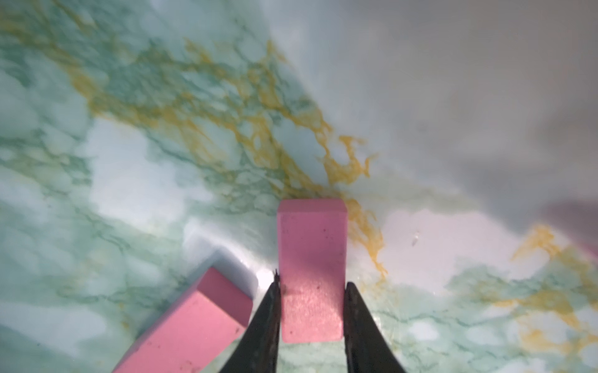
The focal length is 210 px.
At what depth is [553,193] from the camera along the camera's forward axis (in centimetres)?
10.3

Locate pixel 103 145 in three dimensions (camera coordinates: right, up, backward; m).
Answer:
(-0.084, 0.011, -0.085)

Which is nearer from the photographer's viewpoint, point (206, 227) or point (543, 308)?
point (206, 227)

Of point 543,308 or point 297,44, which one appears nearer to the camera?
point 297,44

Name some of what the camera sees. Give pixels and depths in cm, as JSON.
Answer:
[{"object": "pink block", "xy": [312, 258], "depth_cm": 8.2}]

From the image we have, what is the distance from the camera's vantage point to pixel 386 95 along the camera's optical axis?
85 millimetres

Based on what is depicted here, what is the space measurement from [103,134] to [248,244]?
0.072 m

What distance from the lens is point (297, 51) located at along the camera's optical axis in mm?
80

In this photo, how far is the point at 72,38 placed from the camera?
0.249 feet

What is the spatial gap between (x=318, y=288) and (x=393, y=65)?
3.48 inches

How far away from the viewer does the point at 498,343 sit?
122mm

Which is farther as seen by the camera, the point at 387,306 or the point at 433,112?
the point at 387,306

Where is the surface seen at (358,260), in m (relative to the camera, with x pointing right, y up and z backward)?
(0.025, -0.040, -0.104)

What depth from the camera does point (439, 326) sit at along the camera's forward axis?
11.7 centimetres

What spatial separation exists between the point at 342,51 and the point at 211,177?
0.236 feet

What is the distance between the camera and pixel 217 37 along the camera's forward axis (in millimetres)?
78

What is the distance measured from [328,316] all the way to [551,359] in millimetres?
154

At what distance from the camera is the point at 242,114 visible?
0.085m
